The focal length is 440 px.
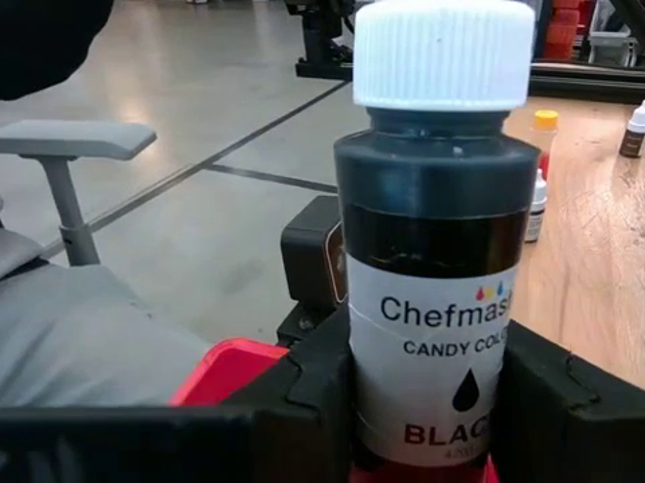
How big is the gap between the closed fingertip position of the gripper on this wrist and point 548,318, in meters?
0.15

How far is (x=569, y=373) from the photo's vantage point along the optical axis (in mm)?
64

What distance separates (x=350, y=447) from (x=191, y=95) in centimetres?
377.6

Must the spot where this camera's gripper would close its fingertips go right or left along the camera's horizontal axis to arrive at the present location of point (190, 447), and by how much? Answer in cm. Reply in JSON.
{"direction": "left", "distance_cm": 3.3}

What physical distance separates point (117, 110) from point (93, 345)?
3.25 meters

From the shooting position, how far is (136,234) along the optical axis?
197.9cm

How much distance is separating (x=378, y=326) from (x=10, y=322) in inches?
21.00

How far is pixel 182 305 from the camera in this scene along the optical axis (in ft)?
5.13

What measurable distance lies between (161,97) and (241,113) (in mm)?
845

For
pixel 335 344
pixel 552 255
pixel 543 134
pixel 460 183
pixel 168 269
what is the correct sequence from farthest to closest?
pixel 168 269 → pixel 543 134 → pixel 552 255 → pixel 335 344 → pixel 460 183

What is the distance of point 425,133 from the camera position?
2.46 inches

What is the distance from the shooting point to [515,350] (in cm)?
7.3

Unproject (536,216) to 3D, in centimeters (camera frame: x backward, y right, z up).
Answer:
(-26.5, 13.7, 1.6)

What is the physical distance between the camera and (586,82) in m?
0.49

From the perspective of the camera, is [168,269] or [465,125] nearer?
[465,125]

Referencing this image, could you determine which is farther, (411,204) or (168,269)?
(168,269)

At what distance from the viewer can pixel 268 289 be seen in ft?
5.22

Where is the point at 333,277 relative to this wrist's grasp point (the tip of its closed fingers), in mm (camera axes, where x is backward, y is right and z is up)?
(-113, -15, 1)

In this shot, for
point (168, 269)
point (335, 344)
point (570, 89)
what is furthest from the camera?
point (168, 269)

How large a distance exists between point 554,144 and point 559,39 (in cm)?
230.2

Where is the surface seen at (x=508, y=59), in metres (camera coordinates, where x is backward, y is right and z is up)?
(-0.059, 0.026, 0.026)

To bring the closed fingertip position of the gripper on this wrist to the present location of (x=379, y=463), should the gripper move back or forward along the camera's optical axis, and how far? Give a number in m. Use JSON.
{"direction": "back", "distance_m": 0.028}

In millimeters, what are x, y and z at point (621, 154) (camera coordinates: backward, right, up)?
(-363, 268, 78)

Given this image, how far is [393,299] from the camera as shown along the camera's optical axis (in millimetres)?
68

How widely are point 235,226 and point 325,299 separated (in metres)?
1.77

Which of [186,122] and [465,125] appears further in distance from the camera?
[186,122]

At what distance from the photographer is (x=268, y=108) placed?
3163 mm
